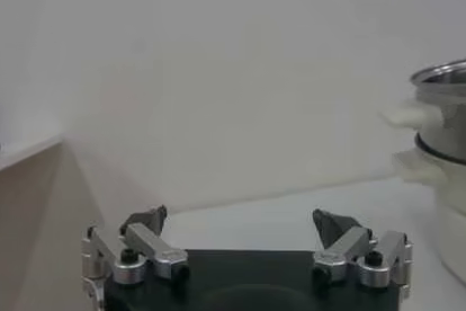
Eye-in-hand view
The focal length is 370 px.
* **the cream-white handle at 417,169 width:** 3.1 cm.
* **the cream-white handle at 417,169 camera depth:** 38.0 cm.
